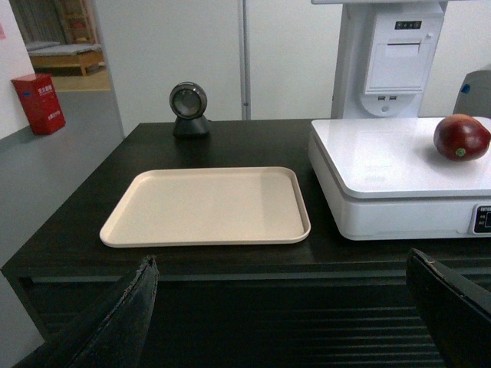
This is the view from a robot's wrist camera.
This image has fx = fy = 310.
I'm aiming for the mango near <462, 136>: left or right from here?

Hmm, right.

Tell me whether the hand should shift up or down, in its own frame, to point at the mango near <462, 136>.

Move down.

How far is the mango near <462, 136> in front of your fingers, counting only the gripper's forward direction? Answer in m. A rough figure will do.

0.31 m more.

